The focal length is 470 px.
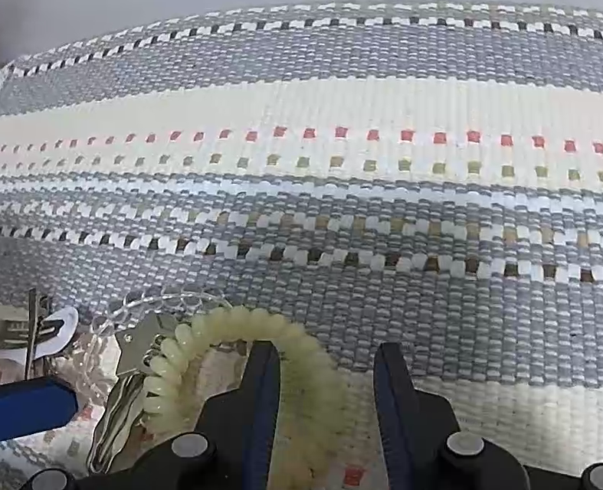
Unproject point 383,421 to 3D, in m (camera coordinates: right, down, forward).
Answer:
(0.017, 0.038, 0.096)

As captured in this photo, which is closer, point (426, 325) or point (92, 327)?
point (426, 325)

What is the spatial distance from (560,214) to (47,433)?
192 mm

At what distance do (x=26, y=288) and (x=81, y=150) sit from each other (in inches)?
3.04

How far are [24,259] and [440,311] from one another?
0.584 ft

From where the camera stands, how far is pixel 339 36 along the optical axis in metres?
0.208

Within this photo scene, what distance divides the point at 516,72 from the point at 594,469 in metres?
0.164

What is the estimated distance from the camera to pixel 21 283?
0.182 m

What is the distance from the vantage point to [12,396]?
115 mm

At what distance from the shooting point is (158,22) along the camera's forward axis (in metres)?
0.251

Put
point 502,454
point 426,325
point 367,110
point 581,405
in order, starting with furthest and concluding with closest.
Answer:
point 367,110, point 426,325, point 581,405, point 502,454

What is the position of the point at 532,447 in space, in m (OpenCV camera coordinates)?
(0.061, 0.054, 0.106)

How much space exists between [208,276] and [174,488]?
99 millimetres

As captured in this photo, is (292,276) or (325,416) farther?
(292,276)

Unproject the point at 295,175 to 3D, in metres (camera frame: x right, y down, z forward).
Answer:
(-0.002, -0.026, 0.177)

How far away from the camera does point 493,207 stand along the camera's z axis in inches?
5.94

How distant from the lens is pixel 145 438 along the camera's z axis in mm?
125

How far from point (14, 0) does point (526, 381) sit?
16.34 inches

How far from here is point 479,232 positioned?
147 mm

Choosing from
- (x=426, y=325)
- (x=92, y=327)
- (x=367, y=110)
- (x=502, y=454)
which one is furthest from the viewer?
(x=367, y=110)

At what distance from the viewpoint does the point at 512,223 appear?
146mm

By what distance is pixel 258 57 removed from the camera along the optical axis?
0.215 meters

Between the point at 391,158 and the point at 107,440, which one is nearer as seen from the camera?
the point at 107,440
